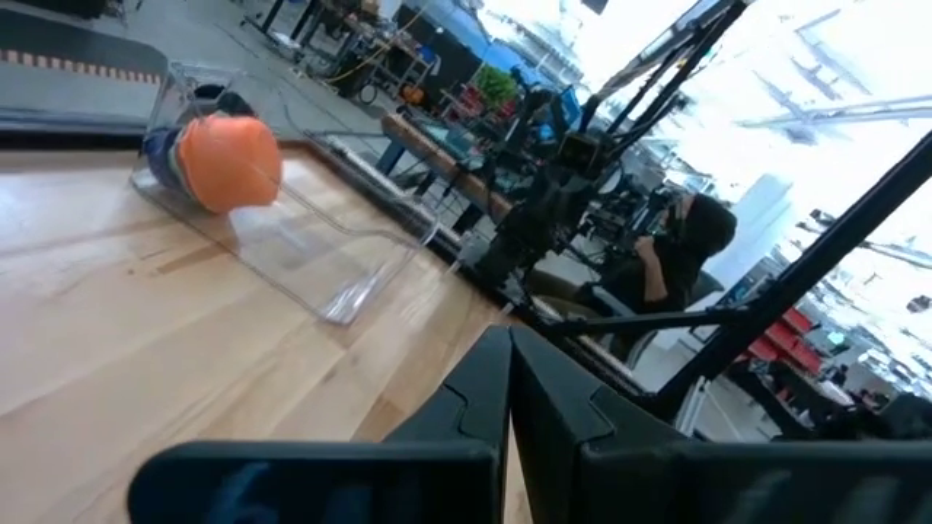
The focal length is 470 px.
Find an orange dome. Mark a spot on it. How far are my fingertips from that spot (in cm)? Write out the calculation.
Where the fingertips would meet: at (512, 348), depth ≈ 11.0 cm
Orange dome: at (227, 144), depth ≈ 39.5 cm
Forward = object depth − fingertip depth = 39.5 − 11.0 = 28.5 cm
Right of the fingertips ≈ -21.3 cm
Down from the fingertips ≈ -12.1 cm
Distance = √(forward² + right² + down²) = √(28.5² + (-21.3)² + (-12.1)²) = 37.6 cm
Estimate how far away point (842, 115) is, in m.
3.762
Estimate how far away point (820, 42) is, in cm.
345.3
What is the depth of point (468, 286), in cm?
74.5
